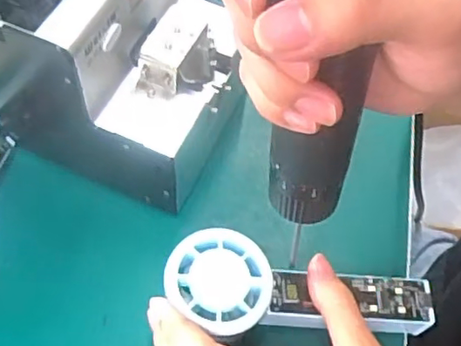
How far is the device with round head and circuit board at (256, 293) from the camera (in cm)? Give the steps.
Edge pixels: (164, 264), (423, 332)
Physical size: about 15.0 cm
Size in the image = sqrt((423 - 164)^2 + (332 - 264)^2) = 268 px
Focal length: about 590 px
Distance = focal length * physical size / size in the image = 590 * 15.0 / 268 = 33.0 cm
